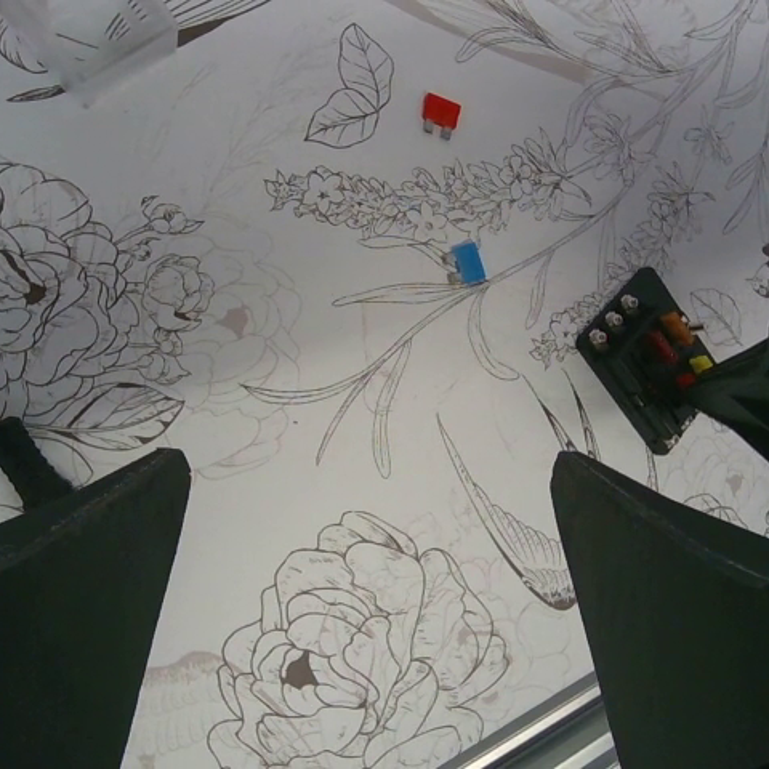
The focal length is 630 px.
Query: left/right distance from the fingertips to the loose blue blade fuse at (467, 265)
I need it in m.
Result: 0.052 metres to the right.
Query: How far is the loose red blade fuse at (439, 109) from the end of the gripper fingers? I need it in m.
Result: 0.226 metres.
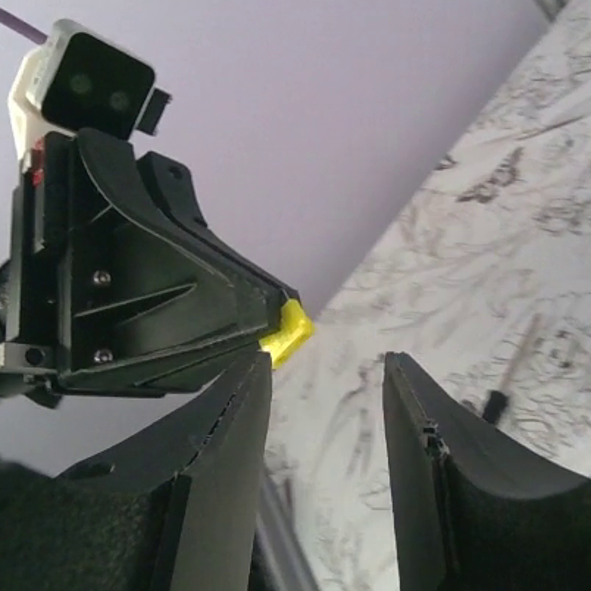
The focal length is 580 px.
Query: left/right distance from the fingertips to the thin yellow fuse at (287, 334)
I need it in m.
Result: 0.008 metres to the left.
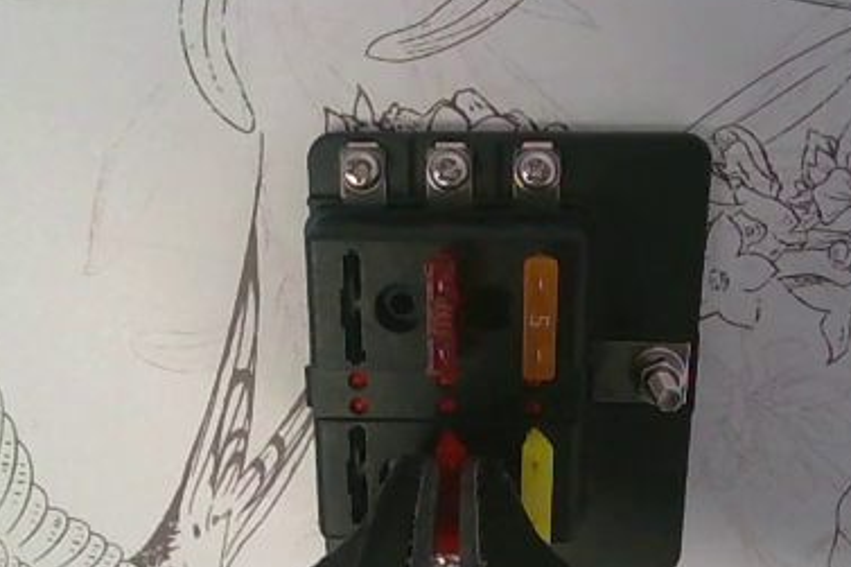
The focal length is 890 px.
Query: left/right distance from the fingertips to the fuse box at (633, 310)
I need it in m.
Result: 0.037 metres to the right.
